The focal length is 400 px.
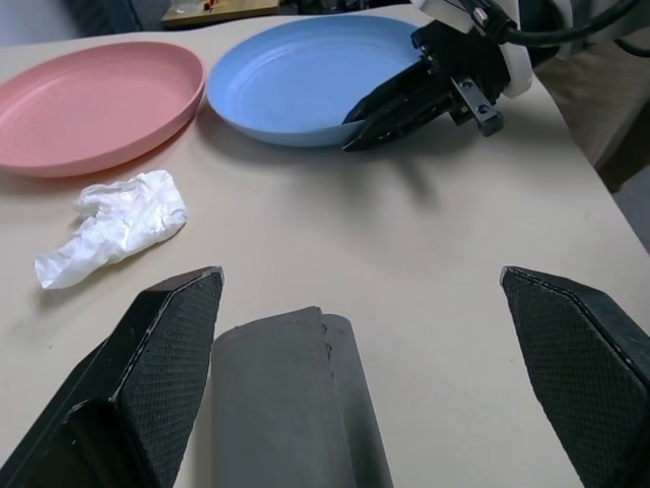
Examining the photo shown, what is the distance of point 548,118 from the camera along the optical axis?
30.2 centimetres

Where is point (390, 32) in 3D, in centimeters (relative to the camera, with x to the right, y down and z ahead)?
(6.3, -20.5, 38.1)

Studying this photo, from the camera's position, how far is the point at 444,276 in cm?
21.7

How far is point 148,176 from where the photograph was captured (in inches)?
10.89

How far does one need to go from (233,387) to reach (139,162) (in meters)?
0.230

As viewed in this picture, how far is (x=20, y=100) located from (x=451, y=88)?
0.397 m

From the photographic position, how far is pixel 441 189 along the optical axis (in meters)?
0.261

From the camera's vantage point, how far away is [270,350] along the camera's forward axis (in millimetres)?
160

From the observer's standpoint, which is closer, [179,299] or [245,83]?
[179,299]

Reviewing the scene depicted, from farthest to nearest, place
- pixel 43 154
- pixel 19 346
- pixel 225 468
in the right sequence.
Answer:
pixel 43 154
pixel 19 346
pixel 225 468

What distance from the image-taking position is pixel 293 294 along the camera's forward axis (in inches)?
8.63

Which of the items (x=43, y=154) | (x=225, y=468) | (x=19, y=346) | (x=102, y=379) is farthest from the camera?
(x=43, y=154)

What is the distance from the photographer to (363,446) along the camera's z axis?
13.9 cm

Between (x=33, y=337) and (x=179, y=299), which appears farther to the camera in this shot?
(x=33, y=337)

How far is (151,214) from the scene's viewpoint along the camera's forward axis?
0.838ft

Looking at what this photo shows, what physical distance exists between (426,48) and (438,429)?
218 millimetres

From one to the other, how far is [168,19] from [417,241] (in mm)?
1008

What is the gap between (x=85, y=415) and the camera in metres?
0.056

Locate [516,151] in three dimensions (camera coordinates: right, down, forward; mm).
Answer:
(134, -66, 279)

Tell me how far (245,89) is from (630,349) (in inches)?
14.22

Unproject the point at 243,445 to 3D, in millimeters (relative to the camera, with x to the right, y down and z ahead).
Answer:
(-29, 71, 141)

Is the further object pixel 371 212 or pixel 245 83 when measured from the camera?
pixel 245 83

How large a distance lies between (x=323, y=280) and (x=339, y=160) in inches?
4.11
